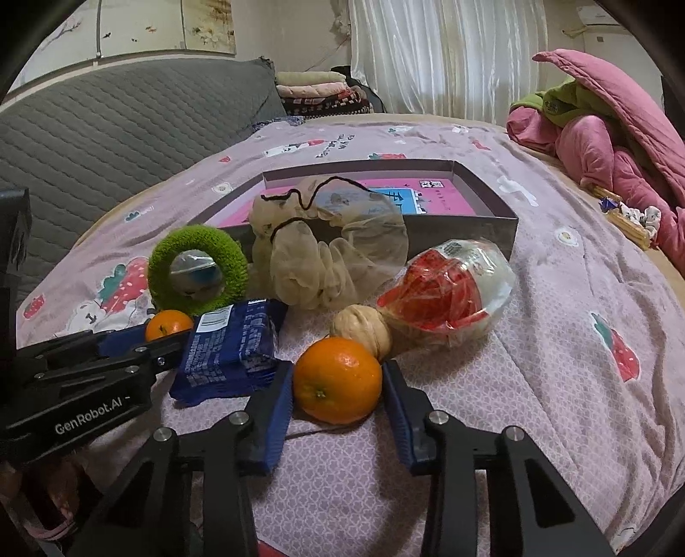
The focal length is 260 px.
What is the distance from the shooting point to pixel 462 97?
1.83 meters

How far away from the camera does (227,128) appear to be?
977 millimetres

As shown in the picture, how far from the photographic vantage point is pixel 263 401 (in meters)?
0.09

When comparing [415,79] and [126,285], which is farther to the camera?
[415,79]

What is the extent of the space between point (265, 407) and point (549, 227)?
1.037ft

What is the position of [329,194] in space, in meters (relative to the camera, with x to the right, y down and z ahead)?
(-0.007, -0.061, 0.144)

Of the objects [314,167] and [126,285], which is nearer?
[126,285]

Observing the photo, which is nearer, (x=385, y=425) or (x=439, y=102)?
(x=385, y=425)

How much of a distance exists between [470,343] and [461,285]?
0.04 meters

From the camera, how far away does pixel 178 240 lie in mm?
142

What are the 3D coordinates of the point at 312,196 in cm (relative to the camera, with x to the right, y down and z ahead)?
(-1.6, -5.9, 14.1)

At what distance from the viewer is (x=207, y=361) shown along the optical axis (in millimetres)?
116

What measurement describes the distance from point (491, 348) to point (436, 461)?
3.39 inches

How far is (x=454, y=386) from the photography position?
114 mm

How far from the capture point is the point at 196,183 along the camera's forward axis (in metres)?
0.49

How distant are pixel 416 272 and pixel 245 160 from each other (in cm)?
56.2

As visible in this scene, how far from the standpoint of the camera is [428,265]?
0.12m
